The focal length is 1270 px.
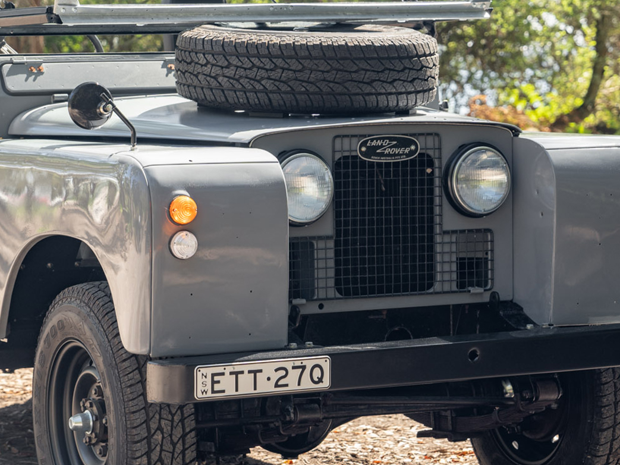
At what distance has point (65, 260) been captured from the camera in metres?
4.91

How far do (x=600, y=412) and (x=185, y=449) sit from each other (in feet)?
5.26

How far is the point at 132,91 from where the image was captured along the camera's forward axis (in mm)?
5594

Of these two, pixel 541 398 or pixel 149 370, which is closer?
pixel 149 370

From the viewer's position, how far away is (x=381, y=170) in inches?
177

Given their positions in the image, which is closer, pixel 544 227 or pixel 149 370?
pixel 149 370

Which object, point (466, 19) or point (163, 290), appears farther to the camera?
point (466, 19)

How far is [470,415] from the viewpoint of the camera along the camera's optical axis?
4854mm

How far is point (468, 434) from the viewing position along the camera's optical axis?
4.82 metres

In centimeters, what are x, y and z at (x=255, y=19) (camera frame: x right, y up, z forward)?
(-22, 85, 512)

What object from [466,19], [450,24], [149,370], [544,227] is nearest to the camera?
[149,370]

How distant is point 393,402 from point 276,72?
1231mm

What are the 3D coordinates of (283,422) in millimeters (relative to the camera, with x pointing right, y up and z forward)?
(-90, -636, 4262)

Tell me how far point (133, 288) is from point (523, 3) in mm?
14799

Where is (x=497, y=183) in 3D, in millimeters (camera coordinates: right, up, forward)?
(674, 176, 4635)

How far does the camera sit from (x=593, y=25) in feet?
62.5

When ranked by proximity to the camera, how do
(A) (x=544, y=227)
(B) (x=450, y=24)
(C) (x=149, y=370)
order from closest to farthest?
(C) (x=149, y=370) → (A) (x=544, y=227) → (B) (x=450, y=24)

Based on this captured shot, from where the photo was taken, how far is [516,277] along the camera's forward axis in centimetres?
470

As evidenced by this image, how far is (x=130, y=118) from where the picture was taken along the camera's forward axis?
16.2 ft

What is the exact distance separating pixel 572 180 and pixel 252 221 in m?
1.23

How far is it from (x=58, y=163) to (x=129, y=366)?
80 centimetres

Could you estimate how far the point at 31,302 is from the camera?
4.96m

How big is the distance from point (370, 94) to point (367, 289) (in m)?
0.69
